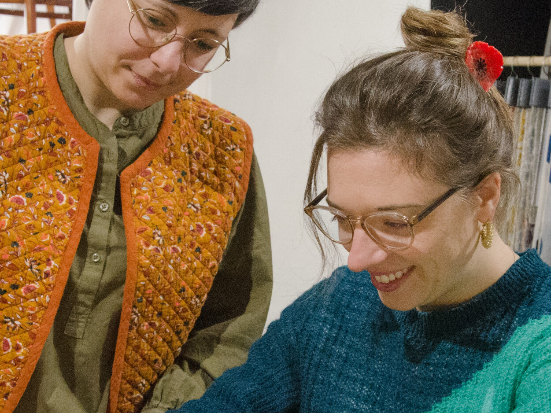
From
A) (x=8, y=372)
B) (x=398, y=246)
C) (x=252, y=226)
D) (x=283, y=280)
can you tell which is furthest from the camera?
(x=283, y=280)

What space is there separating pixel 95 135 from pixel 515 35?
1296 mm

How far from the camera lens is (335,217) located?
3.60 feet

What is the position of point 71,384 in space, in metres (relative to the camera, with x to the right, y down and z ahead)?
(-0.29, 0.25, 1.32)

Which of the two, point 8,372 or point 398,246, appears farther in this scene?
point 8,372

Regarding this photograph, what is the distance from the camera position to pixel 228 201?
4.67 ft

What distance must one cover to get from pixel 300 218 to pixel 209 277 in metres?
1.03

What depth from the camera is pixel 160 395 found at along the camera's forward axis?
4.45 ft

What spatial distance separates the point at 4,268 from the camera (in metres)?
1.24

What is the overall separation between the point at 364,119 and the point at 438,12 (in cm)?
21

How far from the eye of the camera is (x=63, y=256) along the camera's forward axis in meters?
1.26

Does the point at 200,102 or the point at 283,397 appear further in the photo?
the point at 200,102

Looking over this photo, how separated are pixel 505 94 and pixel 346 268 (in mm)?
966

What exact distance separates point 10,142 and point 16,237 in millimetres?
127

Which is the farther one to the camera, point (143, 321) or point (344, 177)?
point (143, 321)

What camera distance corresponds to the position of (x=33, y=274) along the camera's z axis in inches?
49.0

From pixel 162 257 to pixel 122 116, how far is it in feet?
0.70

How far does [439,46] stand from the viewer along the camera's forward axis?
1160 mm

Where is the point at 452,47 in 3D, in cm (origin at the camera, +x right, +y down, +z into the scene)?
(22, -19, 116)

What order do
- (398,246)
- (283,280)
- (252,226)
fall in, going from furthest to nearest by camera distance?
(283,280) → (252,226) → (398,246)

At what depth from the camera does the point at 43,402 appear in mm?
1275

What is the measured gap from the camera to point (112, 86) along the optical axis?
1.28m

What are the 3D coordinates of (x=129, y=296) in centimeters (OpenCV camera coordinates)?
(-20, 12, 130)
